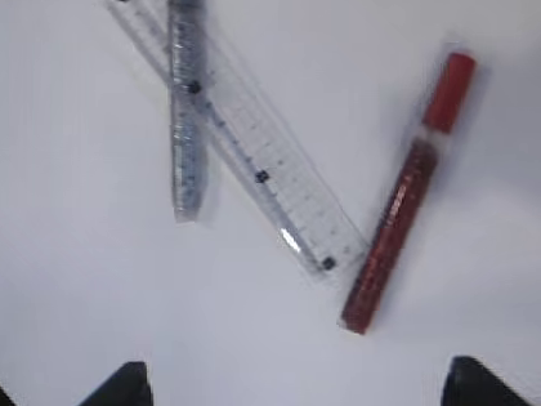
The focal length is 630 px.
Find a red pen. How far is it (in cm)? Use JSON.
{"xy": [401, 212], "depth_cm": 28.1}
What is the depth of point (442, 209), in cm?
28.8
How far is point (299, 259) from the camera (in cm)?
30.1
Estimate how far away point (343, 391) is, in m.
0.304
